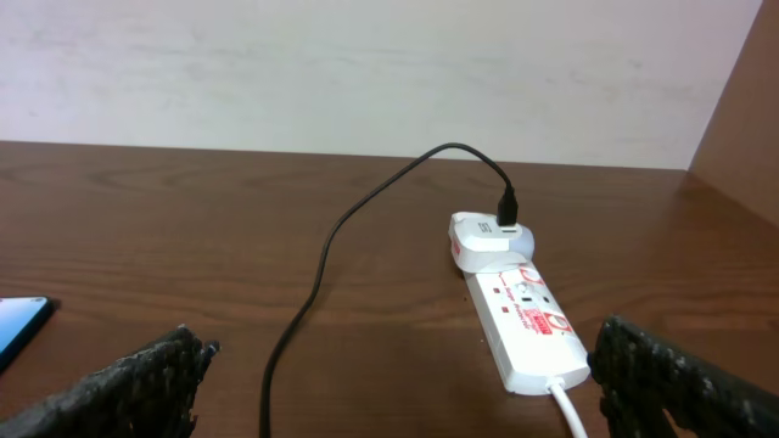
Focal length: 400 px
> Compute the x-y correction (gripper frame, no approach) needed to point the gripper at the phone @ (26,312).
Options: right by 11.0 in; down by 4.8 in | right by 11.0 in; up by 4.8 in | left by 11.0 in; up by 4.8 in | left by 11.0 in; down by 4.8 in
left by 11.0 in; down by 4.8 in
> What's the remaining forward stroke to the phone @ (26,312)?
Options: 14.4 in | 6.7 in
6.7 in
